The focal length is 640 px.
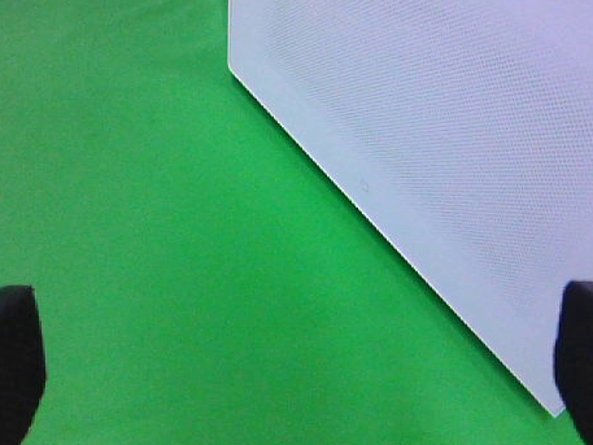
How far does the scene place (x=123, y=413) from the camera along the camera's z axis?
0.36 m

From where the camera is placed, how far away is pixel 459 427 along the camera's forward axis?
36.3 cm

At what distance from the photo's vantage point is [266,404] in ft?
1.20

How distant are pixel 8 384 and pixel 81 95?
0.42m

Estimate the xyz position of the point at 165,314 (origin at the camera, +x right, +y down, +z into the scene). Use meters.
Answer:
(-0.078, 0.055, 0.392)

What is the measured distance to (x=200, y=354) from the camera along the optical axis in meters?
0.38

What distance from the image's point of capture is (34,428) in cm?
35.2

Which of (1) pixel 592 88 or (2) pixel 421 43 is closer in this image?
(1) pixel 592 88

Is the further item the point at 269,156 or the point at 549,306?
the point at 269,156

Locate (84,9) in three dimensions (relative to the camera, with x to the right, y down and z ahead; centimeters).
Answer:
(-18.6, -18.7, 55.3)

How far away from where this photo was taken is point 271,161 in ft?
1.52

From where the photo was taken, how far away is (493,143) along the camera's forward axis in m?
0.29

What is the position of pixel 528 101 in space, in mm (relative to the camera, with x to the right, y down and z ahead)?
(97, -50, 263)

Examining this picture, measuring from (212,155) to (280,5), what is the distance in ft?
0.41

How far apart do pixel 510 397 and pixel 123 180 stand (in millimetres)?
282

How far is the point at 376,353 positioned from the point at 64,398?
6.90 inches

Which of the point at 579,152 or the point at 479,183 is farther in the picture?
the point at 479,183

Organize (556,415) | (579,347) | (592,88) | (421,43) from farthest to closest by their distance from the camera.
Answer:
1. (556,415)
2. (421,43)
3. (592,88)
4. (579,347)

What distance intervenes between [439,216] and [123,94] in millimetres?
275

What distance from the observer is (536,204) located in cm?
28.7

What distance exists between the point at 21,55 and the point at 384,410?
392 mm

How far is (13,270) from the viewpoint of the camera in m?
0.40

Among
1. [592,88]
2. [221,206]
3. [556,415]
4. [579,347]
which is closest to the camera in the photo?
[579,347]
